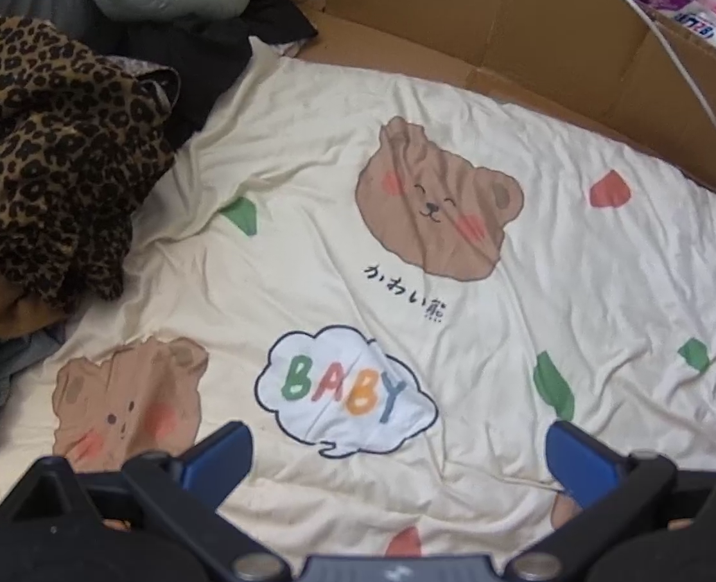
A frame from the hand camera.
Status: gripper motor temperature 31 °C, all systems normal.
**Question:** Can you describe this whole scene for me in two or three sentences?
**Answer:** A wrinkled cream sheet printed with brown bears, green and red shapes and a cloud reading "BABY" covers most of the view. Crumpled fabrics, including a leopard-print one, are piled at the left, and brown cardboard runs along the top and right. The dark gripper with blue pads shows at the bottom edge.

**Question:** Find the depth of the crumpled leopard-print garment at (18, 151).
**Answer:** Around 357 mm.

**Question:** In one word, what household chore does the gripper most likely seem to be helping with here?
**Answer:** Laundry

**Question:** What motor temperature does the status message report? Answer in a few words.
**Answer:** 31 °C

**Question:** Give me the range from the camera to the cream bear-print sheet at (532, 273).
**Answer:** That's 519 mm.

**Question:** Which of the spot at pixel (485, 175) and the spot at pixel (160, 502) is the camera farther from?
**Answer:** The spot at pixel (485, 175) sits farther back.

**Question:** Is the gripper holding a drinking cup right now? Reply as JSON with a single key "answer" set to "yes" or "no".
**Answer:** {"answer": "no"}

